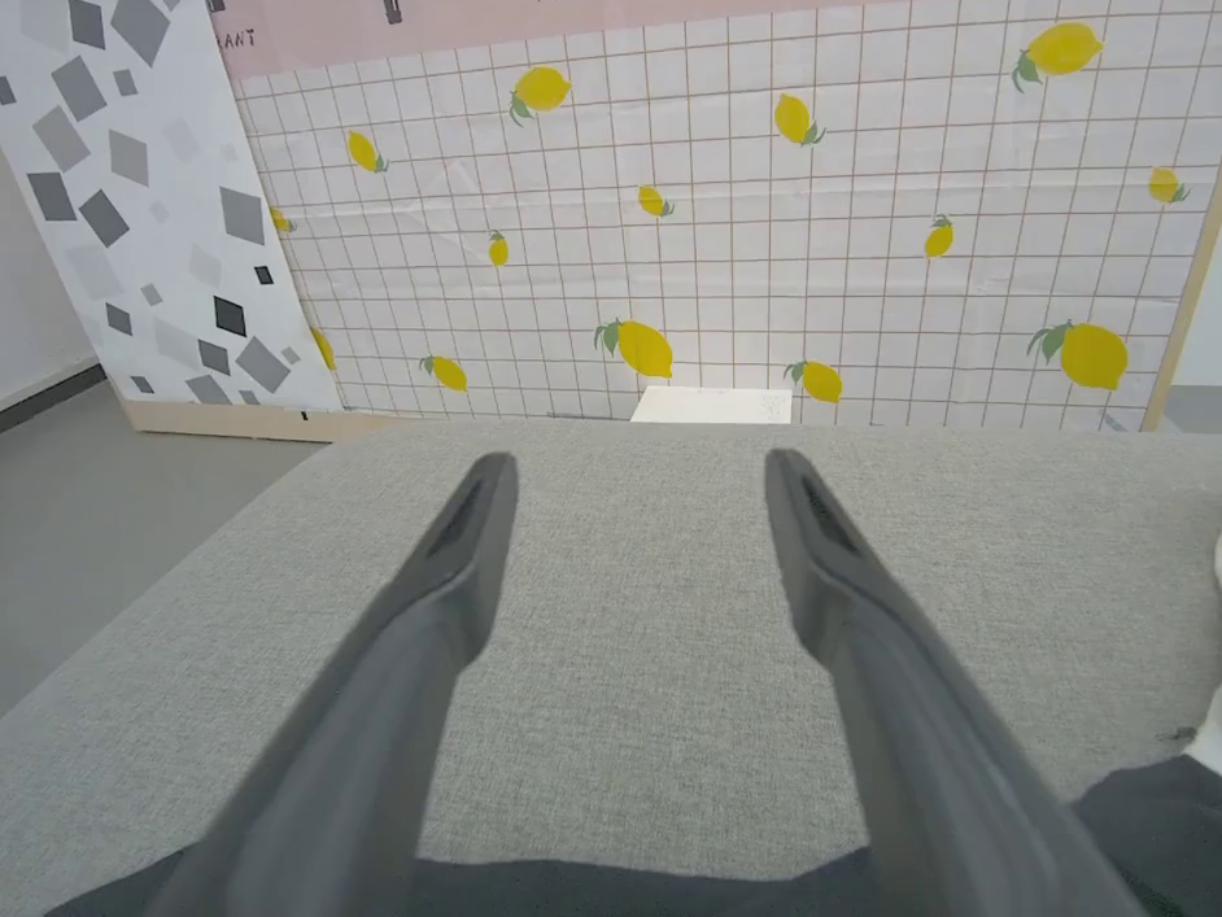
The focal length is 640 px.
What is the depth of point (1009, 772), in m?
0.060
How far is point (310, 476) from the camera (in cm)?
45.8
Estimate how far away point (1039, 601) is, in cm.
26.0
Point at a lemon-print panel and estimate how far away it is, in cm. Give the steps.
Pixel: (766, 241)
Edge pixels: (289, 261), (1210, 200)
Apparent size = sqrt((1210 - 289)^2 + (261 - 200)^2) = 923 px
Actual size ≈ 127.2 cm
Distance = focal length * actual size / apparent size = 640 * 127.2 / 923 = 88.2 cm
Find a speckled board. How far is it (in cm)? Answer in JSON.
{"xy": [129, 179], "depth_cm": 104.5}
